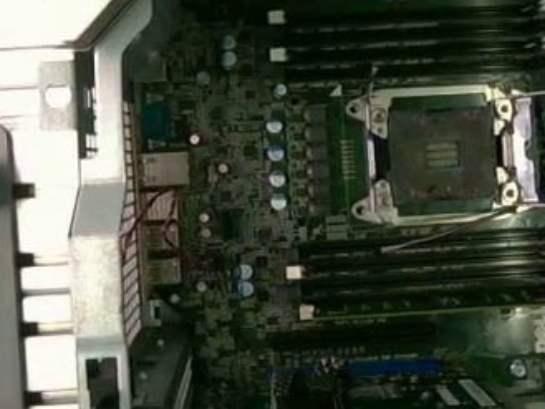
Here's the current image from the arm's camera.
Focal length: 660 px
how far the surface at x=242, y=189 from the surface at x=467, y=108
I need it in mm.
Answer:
132
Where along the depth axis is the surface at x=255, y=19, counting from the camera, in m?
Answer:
0.352
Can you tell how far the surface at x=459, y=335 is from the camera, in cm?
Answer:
37.1
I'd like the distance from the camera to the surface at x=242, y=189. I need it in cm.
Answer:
36.1
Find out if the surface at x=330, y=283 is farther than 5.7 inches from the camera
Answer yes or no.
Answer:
yes
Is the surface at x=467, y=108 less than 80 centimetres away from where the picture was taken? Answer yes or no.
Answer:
yes
